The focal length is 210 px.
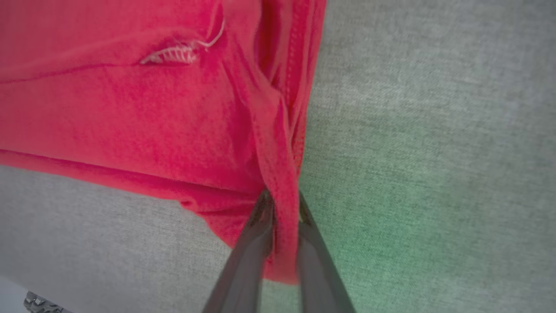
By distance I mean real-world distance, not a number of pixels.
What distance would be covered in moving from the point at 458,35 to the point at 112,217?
7.46 inches

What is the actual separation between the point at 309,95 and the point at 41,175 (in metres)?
0.169

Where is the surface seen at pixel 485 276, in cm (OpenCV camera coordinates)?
(9.2, 5.3, 9.0)

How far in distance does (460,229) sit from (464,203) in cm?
1.2

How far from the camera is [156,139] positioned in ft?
0.337

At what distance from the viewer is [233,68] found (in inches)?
3.57

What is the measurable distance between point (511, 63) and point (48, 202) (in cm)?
25.3

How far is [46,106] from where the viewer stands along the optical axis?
0.113m

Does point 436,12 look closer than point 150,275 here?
Yes

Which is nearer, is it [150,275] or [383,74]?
[383,74]

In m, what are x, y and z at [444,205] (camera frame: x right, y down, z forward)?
(0.071, 0.021, 0.090)

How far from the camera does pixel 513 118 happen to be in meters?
0.083

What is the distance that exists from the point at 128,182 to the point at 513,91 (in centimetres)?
17.8

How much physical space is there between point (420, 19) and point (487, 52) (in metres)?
0.030

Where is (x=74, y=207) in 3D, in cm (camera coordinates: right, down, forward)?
(-12.3, 3.1, 12.7)

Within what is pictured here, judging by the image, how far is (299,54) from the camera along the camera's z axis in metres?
0.085

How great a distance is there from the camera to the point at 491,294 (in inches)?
3.53

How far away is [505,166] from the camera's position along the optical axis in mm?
85

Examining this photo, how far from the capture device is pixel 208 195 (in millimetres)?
101

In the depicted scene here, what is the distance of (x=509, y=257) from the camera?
0.290 ft
